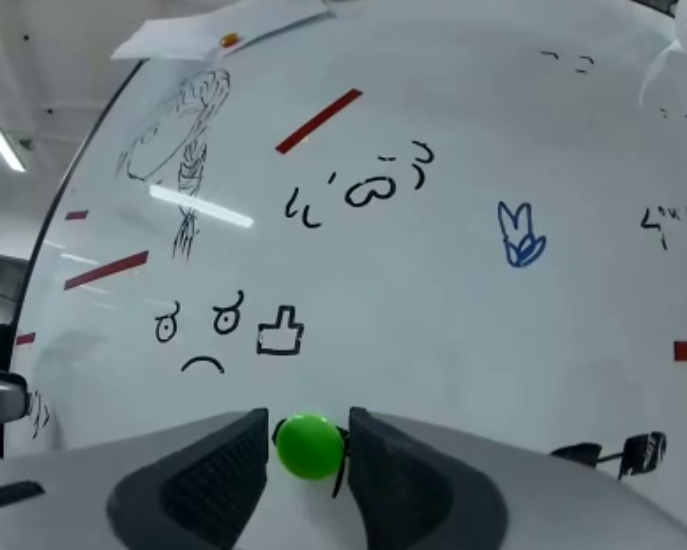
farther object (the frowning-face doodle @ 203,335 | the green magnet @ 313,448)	frowning-face doodle
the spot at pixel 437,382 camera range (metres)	0.11
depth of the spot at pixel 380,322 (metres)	0.12
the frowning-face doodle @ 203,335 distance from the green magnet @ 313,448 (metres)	0.08
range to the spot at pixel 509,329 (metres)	0.11
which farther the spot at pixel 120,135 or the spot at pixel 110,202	spot at pixel 120,135
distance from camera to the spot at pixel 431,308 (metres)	0.12
